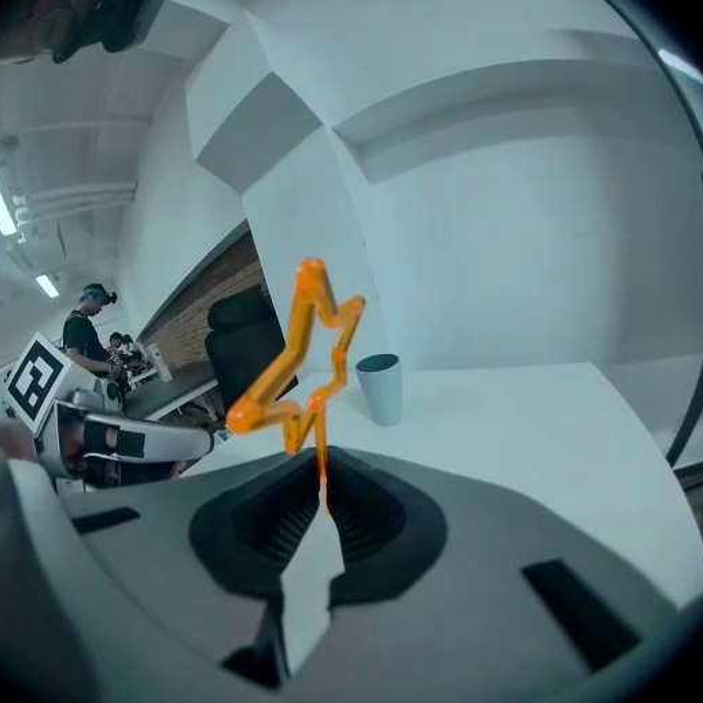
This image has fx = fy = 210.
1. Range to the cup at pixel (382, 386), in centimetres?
32 cm.
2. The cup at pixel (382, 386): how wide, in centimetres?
6 cm.
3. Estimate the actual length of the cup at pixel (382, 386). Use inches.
5 in.
